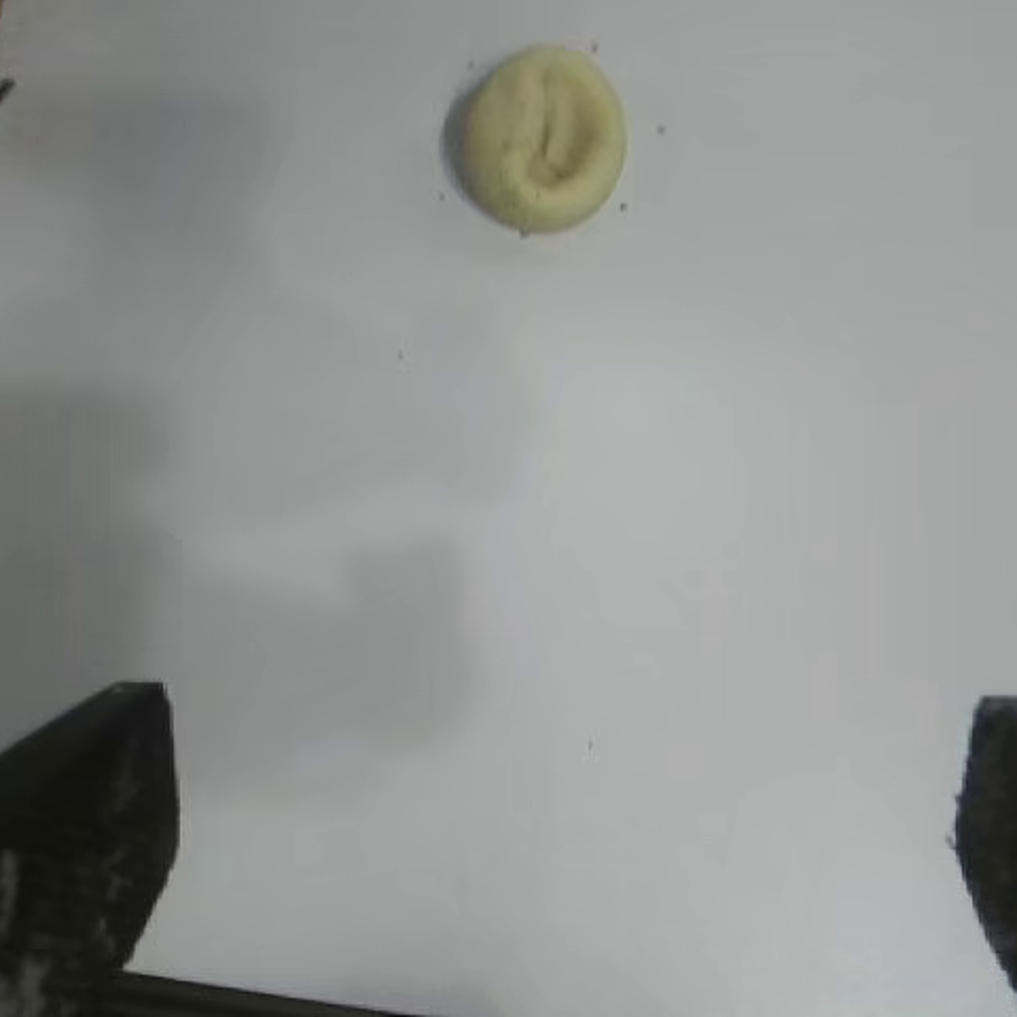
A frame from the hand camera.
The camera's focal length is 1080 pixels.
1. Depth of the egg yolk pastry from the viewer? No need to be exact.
The egg yolk pastry lies at roughly 38 cm from the camera.
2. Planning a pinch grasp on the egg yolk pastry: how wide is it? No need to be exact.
The egg yolk pastry is roughly 6 cm across.
